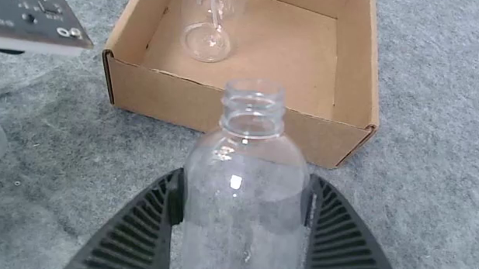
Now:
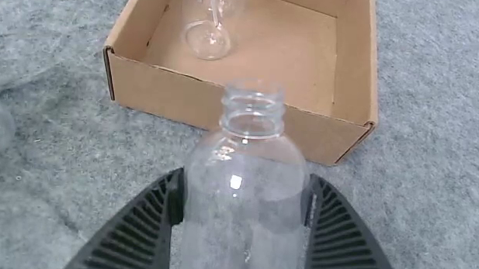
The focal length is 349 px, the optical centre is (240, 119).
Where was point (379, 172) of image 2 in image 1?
[380, 175]
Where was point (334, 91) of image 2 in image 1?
[334, 93]
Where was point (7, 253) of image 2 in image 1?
[6, 260]
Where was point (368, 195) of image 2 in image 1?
[369, 198]
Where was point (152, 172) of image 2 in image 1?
[152, 176]
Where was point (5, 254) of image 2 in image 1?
[4, 261]
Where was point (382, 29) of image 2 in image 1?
[382, 30]
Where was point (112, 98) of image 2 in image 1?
[112, 102]
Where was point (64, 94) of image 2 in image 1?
[63, 98]
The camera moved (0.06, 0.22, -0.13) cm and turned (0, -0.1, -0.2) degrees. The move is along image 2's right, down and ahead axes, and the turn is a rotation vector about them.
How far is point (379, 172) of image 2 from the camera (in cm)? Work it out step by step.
Match in image 1: (380, 175)
Lens distortion: small
With the camera's turn undone = (380, 175) rotated by (0, 0.1, 0.2) degrees = (381, 176)
Parallax in y = 176 − 172 = 4 px, too small to triangulate
Depth by eye ≈ 24.5 cm
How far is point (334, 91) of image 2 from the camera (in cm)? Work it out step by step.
Match in image 1: (334, 93)
Lens distortion: small
With the camera's turn undone = (334, 93) rotated by (0, 0.1, 0.2) degrees = (335, 93)
Parallax in y = 93 − 91 = 2 px, too small to triangulate
Depth by eye ≈ 27.4 cm
